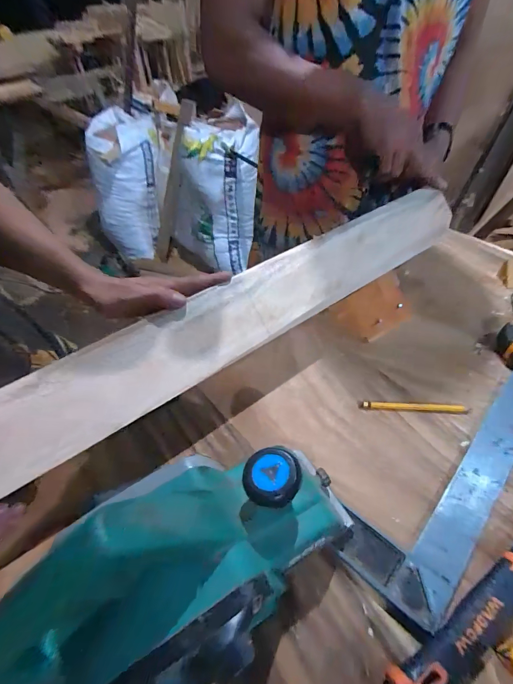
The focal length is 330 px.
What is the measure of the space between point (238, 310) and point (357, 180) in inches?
16.75

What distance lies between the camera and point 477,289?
1.850 ft

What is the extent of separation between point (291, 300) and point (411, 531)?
30.3 centimetres

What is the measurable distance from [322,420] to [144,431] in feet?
0.77

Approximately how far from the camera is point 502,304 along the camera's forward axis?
0.53 metres

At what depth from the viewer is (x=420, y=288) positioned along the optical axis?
609 millimetres

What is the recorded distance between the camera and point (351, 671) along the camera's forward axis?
24.4 cm

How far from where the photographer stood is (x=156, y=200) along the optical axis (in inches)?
90.30

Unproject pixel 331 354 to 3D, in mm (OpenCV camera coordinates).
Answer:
(116, 23, 492)

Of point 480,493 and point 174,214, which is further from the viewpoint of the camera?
point 174,214

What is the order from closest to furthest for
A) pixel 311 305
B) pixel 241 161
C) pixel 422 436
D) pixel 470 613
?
pixel 470 613
pixel 422 436
pixel 311 305
pixel 241 161

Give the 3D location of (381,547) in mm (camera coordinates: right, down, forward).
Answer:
(124, 204, 295)

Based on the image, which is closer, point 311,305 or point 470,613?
point 470,613

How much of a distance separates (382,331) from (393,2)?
1.657 feet

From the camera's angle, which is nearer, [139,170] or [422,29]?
[422,29]

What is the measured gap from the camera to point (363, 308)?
509 mm

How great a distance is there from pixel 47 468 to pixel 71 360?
112 millimetres

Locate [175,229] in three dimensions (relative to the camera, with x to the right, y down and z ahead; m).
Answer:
(-0.514, -0.711, 2.248)

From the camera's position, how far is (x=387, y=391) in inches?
17.00

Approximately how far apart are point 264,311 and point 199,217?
1.78 metres

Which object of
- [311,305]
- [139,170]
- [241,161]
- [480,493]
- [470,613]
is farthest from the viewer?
[139,170]

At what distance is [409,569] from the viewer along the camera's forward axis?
0.28 metres

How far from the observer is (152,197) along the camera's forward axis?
2.27 metres
